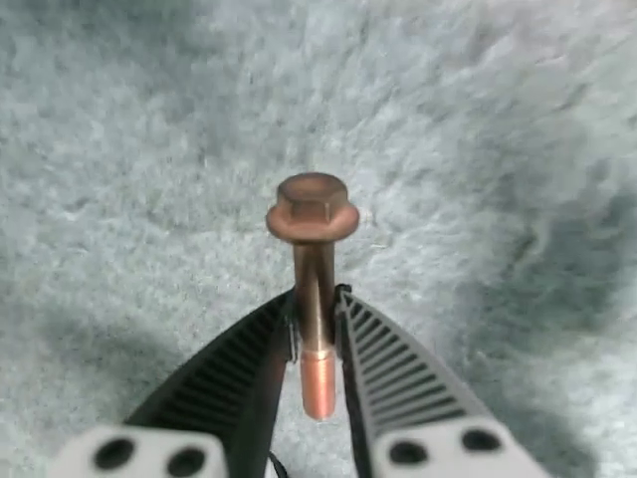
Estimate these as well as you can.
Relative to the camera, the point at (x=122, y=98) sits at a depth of 7.9 inches.
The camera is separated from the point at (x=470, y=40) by 7.6 inches.
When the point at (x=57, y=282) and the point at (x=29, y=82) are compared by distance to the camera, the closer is the point at (x=29, y=82).
